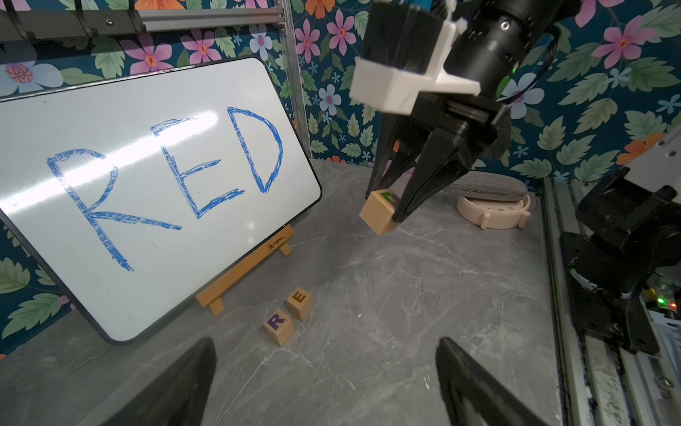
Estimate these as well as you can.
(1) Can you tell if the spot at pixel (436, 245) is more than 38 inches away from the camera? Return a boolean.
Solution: False
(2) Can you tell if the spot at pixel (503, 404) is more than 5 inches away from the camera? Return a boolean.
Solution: False
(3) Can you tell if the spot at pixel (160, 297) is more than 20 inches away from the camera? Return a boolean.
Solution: False
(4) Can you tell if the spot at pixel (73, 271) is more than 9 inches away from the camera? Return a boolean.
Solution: True
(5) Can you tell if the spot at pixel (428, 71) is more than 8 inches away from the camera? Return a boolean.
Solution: False
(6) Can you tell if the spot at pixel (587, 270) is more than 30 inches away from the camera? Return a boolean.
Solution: False
